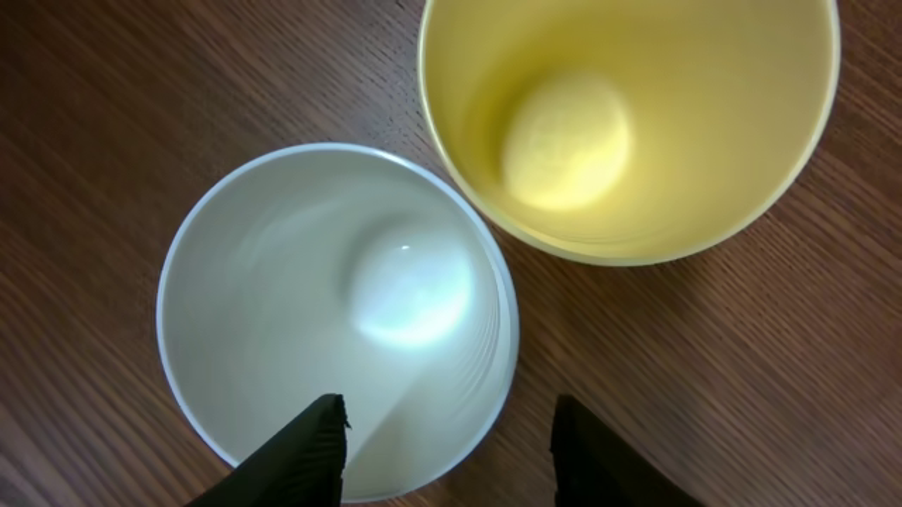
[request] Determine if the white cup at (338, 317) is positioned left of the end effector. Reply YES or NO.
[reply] YES
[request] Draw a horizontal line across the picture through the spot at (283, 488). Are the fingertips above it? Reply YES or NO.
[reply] YES
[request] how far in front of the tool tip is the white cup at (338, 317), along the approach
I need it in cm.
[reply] 7.2
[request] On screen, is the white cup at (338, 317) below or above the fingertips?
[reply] above
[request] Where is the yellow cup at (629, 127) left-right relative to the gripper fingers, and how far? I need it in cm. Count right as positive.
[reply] 6.4
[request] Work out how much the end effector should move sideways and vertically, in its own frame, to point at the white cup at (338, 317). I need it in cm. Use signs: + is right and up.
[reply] (-4.1, -2.4)
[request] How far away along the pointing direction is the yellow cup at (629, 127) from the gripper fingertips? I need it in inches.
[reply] 3.8
